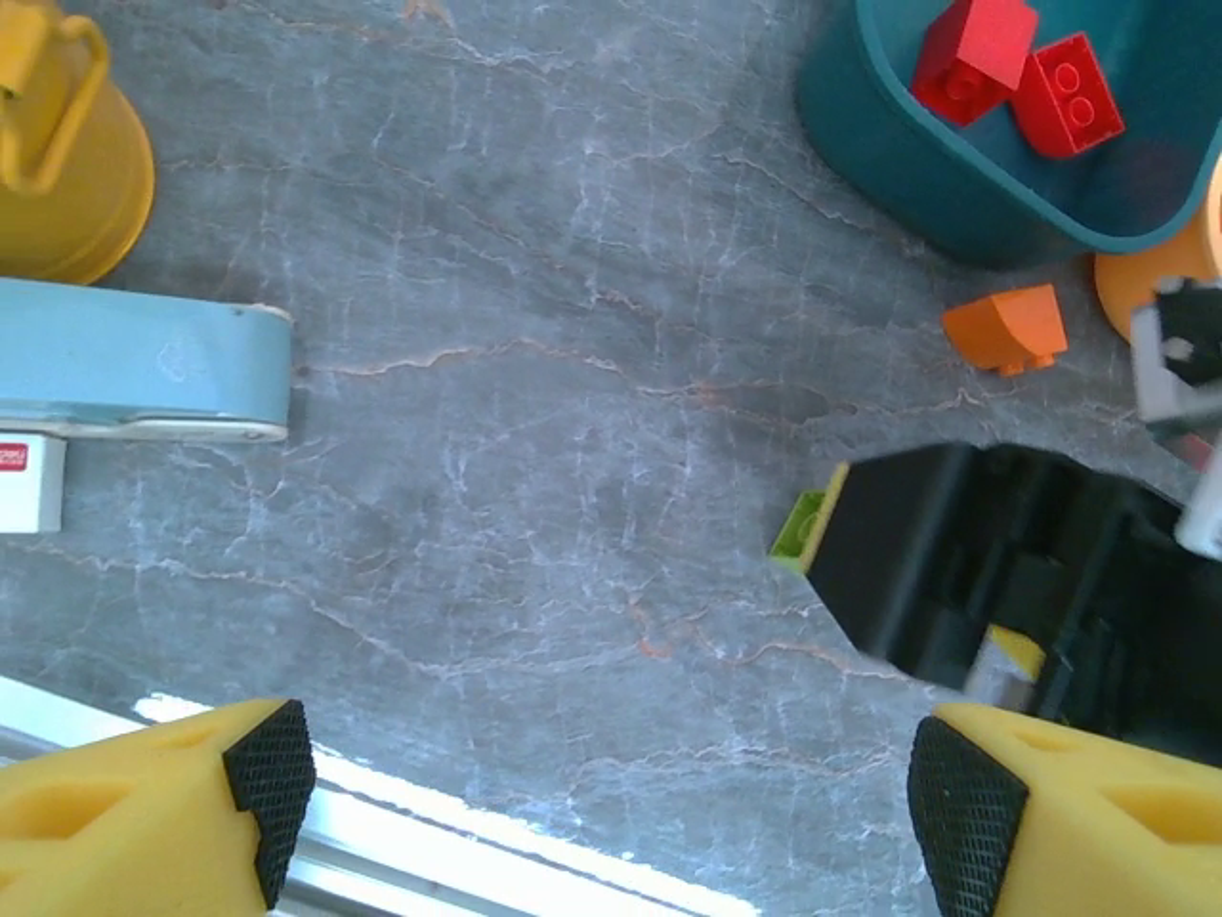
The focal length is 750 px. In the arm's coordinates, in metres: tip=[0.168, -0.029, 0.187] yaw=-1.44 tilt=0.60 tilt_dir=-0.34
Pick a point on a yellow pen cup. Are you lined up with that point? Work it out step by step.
Yellow pen cup: at (67, 153)
Going straight down, the gripper lands at: (468, 596)
Error right in the picture ≈ -0.107 m
Error up in the picture ≈ 0.121 m
Picture right, in the arm's axes = (cos(yaw), sin(yaw)) = (cos(-1.44), sin(-1.44)) = (0.130, -0.991)
Picture up, in the arm's axes = (-sin(yaw), cos(yaw)) = (0.991, 0.130)
Move = error right × picture right + error up × picture up = -0.107 × (0.130, -0.991) + 0.121 × (0.991, 0.130) = (0.106, 0.122) m
Goal = tip + move = (0.168, -0.029) + (0.106, 0.122) = (0.274, 0.093) m
Length of the move = √(0.106² + 0.122²) = 0.162 m
Lined up (within 0.02 m)? 0.162 ≥ 0.02, so no
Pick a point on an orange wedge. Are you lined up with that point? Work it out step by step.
Orange wedge: at (1007, 327)
Going straight down, the gripper lands at: (468, 596)
Error right in the picture ≈ 0.212 m
Error up in the picture ≈ 0.101 m
Picture right, in the arm's axes = (cos(yaw), sin(yaw)) = (cos(-1.44), sin(-1.44)) = (0.130, -0.991)
Picture up, in the arm's axes = (-sin(yaw), cos(yaw)) = (0.991, 0.130)
Move = error right × picture right + error up × picture up = 0.212 × (0.130, -0.991) + 0.101 × (0.991, 0.130) = (0.128, -0.197) m
Goal = tip + move = (0.168, -0.029) + (0.128, -0.197) = (0.296, -0.226) m
Length of the move = √(0.128² + (-0.197)²) = 0.235 m
Lined up (within 0.02 m)? 0.235 ≥ 0.02, so no
